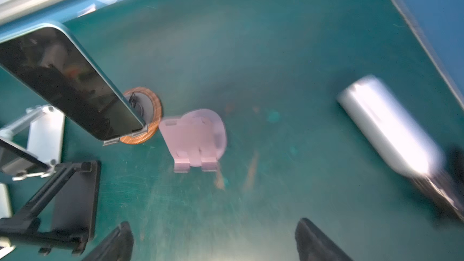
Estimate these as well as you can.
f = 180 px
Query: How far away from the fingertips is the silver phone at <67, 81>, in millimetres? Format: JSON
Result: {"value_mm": 188}
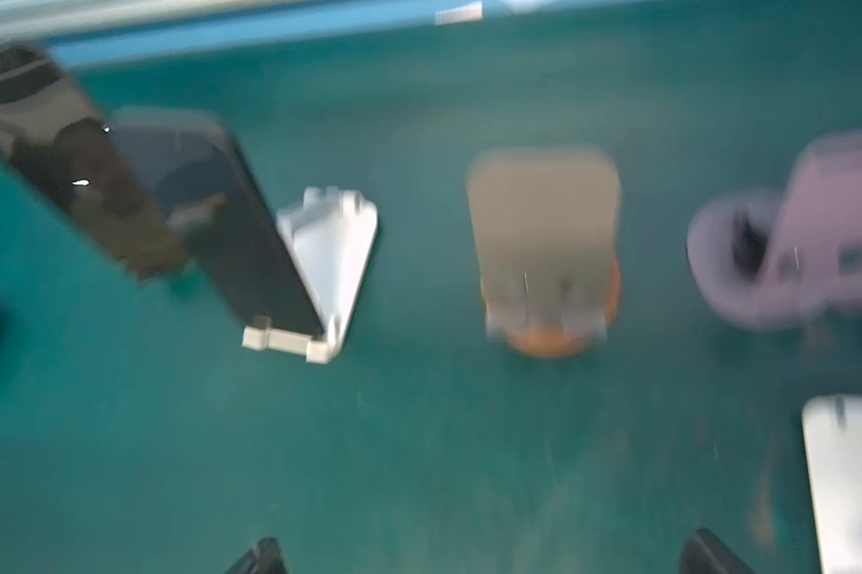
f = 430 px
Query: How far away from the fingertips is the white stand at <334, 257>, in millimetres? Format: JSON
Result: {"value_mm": 271}
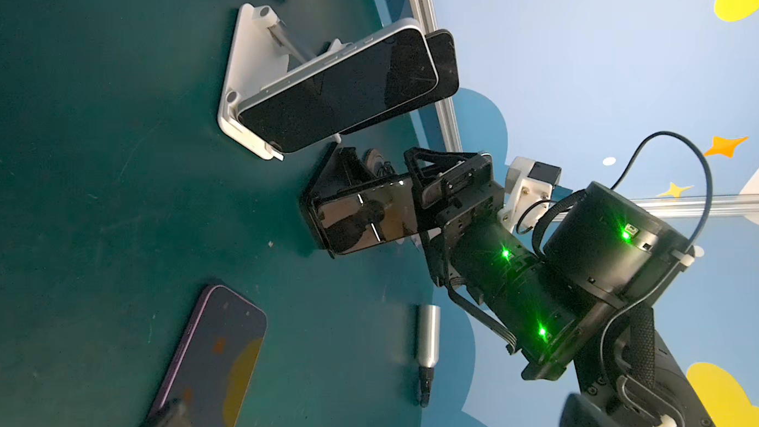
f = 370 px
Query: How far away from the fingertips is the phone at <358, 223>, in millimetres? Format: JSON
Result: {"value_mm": 285}
